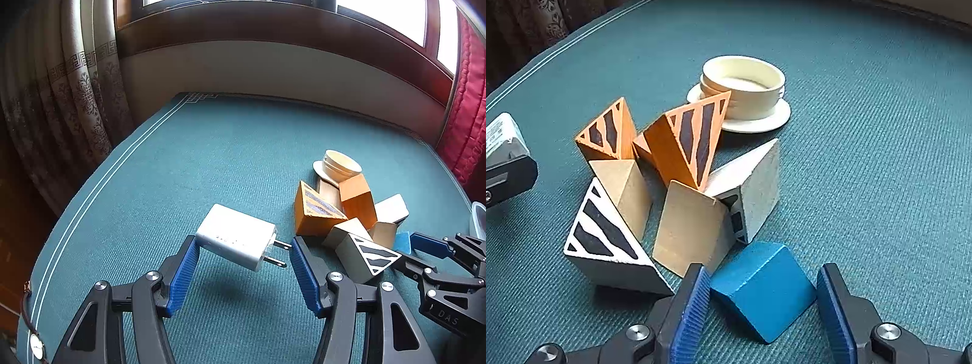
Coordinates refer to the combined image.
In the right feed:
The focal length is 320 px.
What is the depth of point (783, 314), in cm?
11.6
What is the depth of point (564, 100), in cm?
24.0
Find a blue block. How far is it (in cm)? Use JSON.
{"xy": [758, 290], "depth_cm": 11.0}
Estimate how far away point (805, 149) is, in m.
0.182
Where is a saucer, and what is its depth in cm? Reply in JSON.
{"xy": [756, 126], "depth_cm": 18.1}
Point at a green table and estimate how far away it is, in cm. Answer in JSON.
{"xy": [944, 146], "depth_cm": 17.9}
